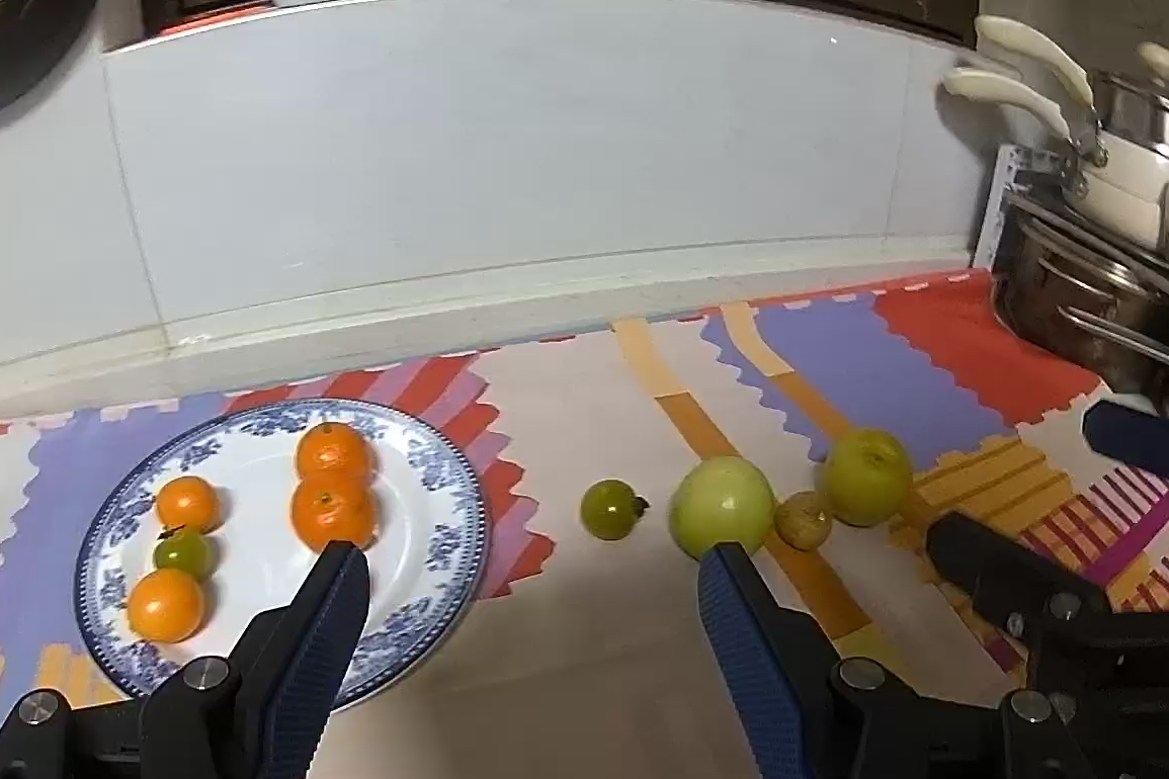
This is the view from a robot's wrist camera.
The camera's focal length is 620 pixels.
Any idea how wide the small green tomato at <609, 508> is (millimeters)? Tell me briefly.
For the small green tomato at <609, 508>, the width is 29 millimeters.
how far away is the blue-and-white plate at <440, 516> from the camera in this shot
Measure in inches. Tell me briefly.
The blue-and-white plate at <440, 516> lies at roughly 11.5 inches from the camera.
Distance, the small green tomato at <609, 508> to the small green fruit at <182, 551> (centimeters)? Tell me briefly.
Straight-line distance, the small green tomato at <609, 508> to the small green fruit at <182, 551>: 20.2 centimeters.
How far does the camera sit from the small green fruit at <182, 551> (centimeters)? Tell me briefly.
In this image, the depth of the small green fruit at <182, 551> is roughly 25.0 centimeters.
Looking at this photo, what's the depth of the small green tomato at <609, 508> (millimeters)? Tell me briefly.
In this image, the depth of the small green tomato at <609, 508> is roughly 281 millimeters.
